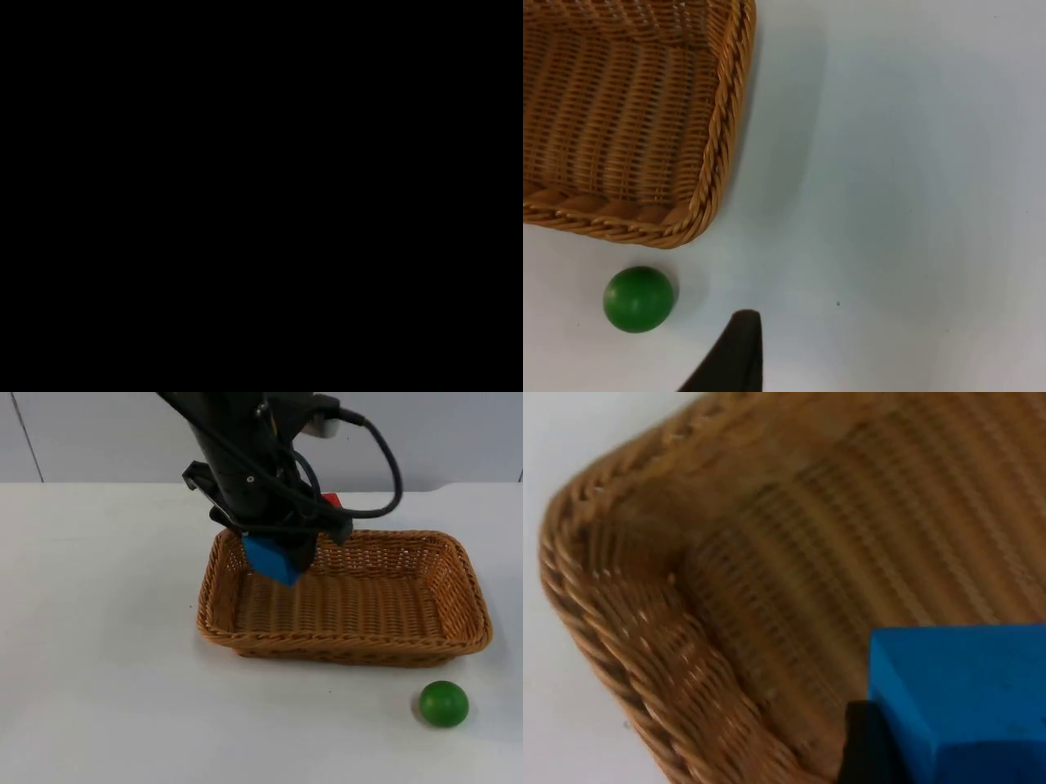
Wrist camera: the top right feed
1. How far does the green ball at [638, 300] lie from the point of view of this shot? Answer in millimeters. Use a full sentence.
The camera is separated from the green ball at [638, 300] by 319 mm.
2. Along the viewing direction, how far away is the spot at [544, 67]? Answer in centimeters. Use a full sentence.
Along the camera's viewing axis, the spot at [544, 67] is 38.7 cm out.
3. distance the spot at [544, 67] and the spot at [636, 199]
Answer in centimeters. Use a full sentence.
From the spot at [544, 67] to the spot at [636, 199] it is 13.2 cm.
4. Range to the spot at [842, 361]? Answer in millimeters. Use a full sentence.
The depth of the spot at [842, 361] is 335 mm.
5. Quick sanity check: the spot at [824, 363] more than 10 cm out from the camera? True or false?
true
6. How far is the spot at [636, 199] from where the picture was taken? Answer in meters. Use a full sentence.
From the viewpoint of this photo, the spot at [636, 199] is 0.360 m away.
